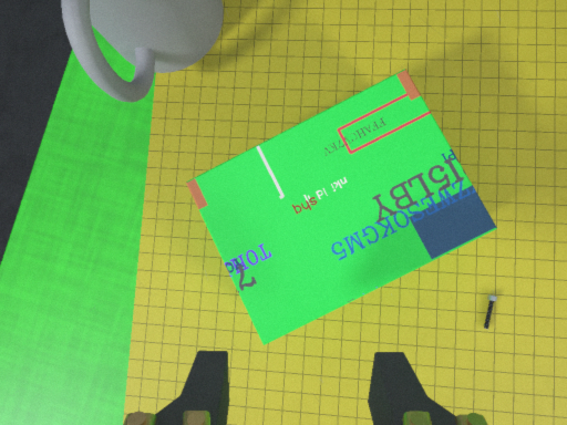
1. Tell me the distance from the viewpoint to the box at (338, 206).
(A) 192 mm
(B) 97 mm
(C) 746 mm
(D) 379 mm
(A)
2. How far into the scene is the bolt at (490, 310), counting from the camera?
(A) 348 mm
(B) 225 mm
(B)
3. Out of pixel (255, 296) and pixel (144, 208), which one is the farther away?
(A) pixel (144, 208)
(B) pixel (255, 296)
(A)
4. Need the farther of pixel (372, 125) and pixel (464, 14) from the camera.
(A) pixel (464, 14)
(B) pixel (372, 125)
(A)
